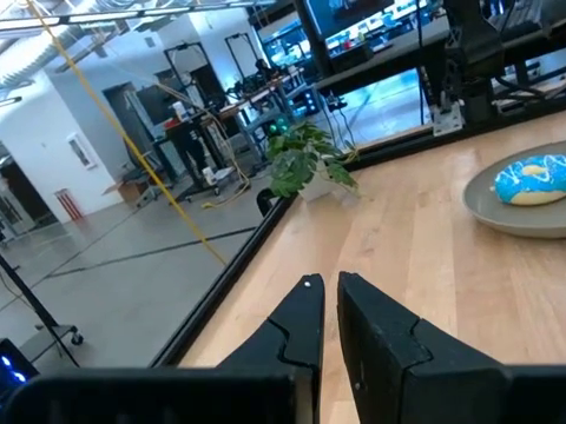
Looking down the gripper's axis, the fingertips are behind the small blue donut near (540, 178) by 29.0 centimeters.
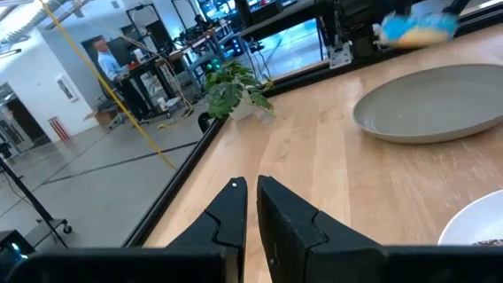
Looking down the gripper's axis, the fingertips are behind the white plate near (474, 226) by 9.2 centimeters.
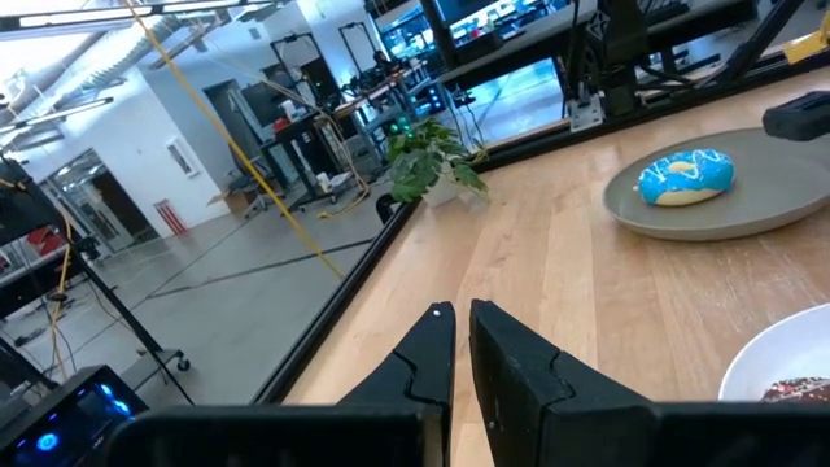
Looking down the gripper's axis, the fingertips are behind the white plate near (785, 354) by 9.8 centimeters.
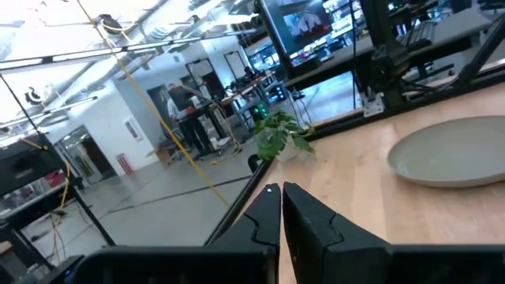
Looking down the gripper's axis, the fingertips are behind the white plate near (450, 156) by 27.8 centimeters.
